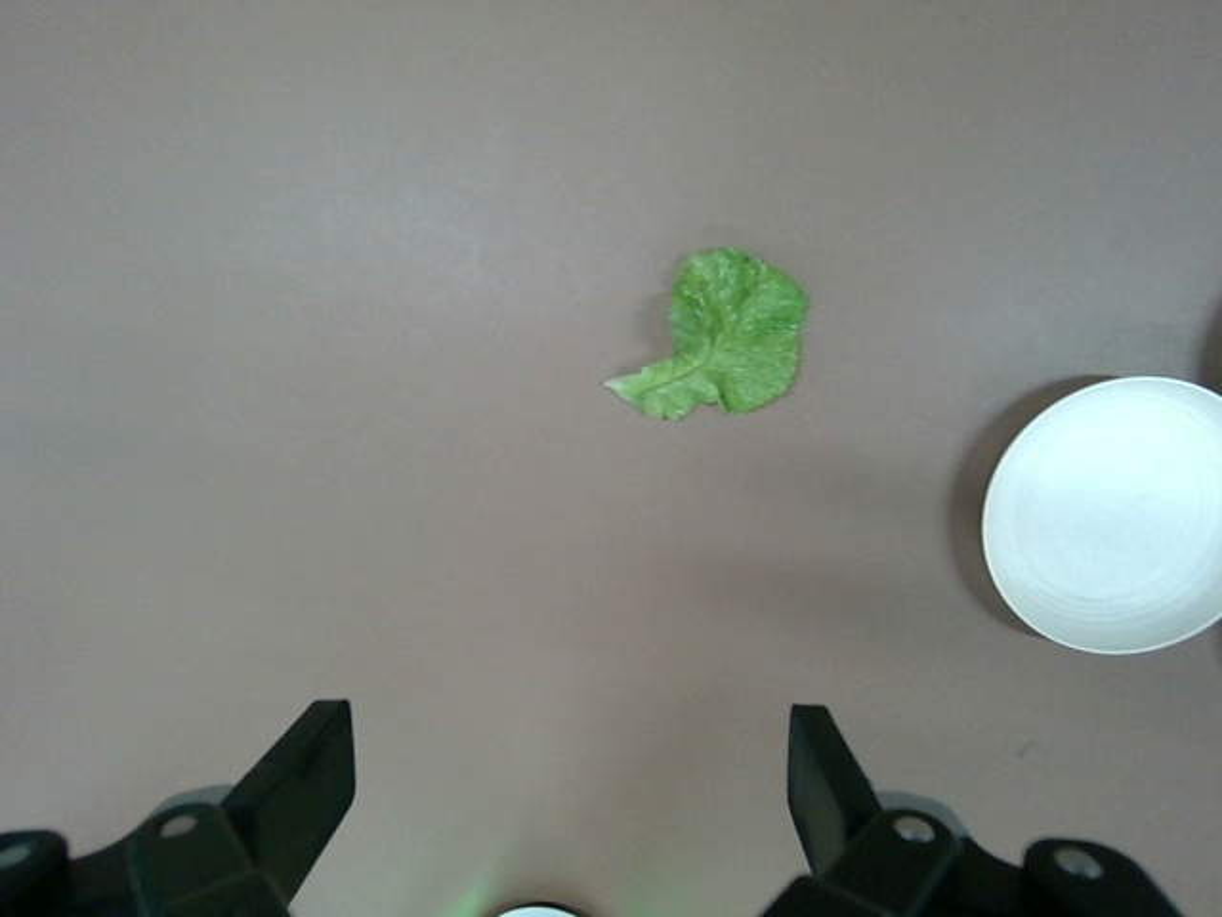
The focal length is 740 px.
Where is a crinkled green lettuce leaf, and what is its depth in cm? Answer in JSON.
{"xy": [736, 310], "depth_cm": 58.9}
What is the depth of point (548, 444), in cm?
62.6
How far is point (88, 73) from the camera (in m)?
0.597
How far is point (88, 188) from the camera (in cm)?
61.2
